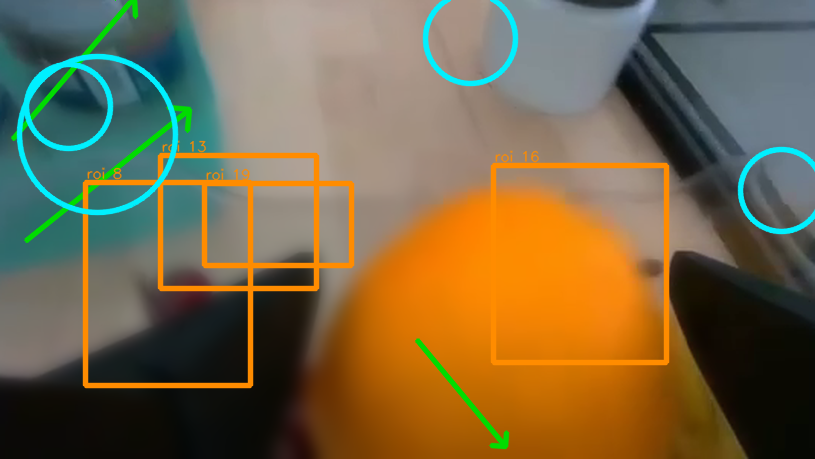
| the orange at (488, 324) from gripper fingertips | 2.2 cm. |
